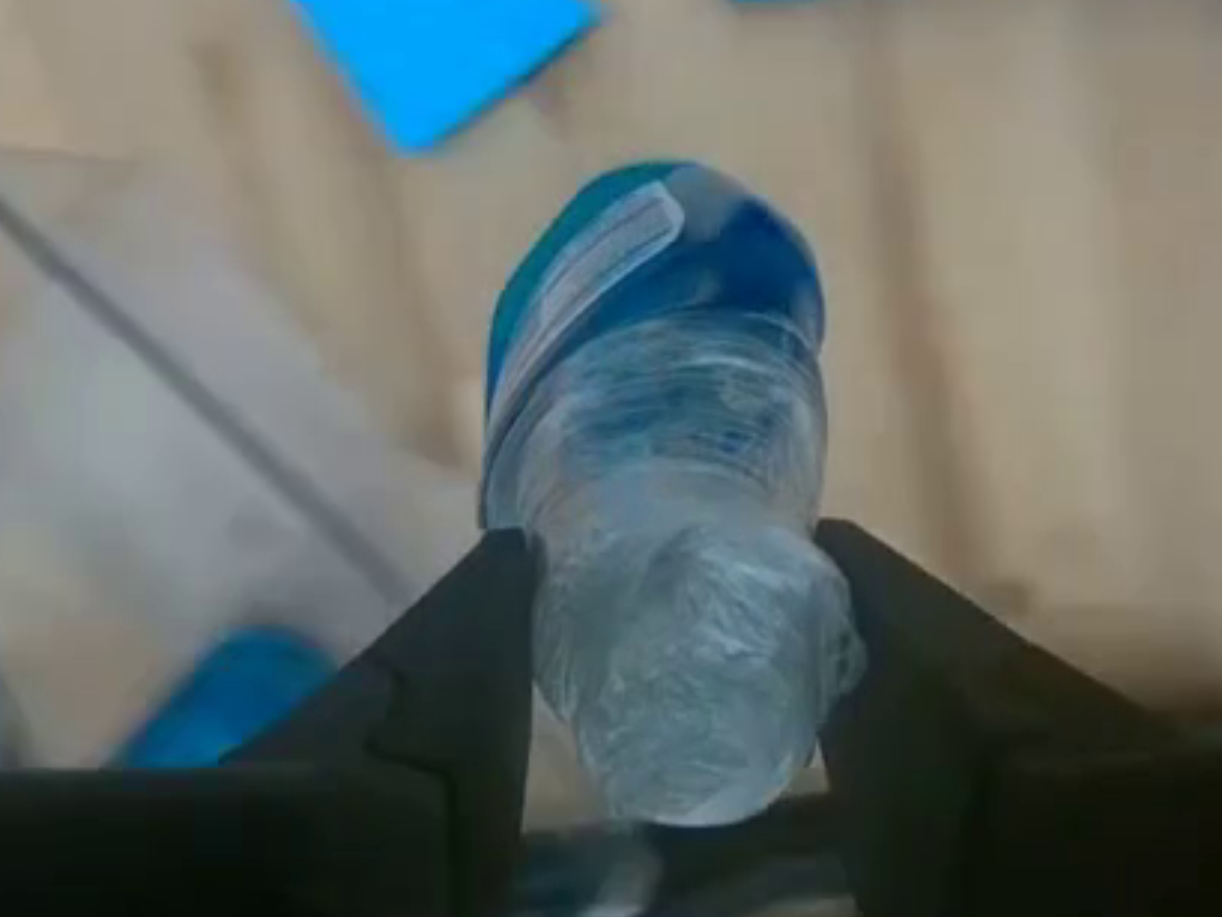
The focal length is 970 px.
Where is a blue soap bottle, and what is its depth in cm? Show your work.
Pixel: (655, 336)
Endpoints: (478, 516), (823, 477)
Span in the image = √((823 − 478)² + (516 − 477)²) = 347 px
Real span ≈ 4.1 cm
Distance = focal length × real span ÷ span in the image = 970 × 4.1 ÷ 347 = 11.5 cm
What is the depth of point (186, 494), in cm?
31.4
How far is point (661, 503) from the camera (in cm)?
8.9
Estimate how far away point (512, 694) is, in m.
0.079
